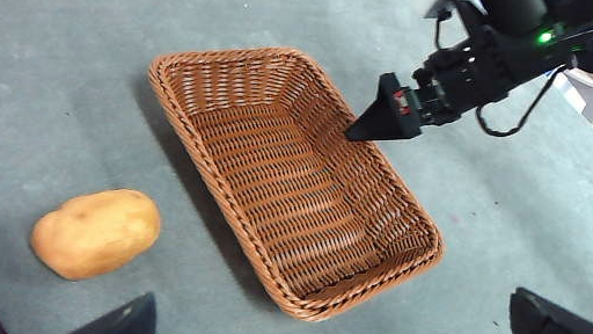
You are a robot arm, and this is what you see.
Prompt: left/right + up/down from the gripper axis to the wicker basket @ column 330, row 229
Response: left by 0.5 cm and down by 14.4 cm

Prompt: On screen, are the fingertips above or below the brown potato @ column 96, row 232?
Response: below

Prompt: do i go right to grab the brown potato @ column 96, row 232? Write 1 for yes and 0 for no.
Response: 0

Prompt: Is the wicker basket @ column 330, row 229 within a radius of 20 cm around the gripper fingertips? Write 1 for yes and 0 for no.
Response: 0

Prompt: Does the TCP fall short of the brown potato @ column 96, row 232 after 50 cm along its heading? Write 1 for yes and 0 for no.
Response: 0

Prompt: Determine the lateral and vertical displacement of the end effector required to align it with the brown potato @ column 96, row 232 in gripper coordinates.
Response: left by 17.4 cm and down by 8.4 cm

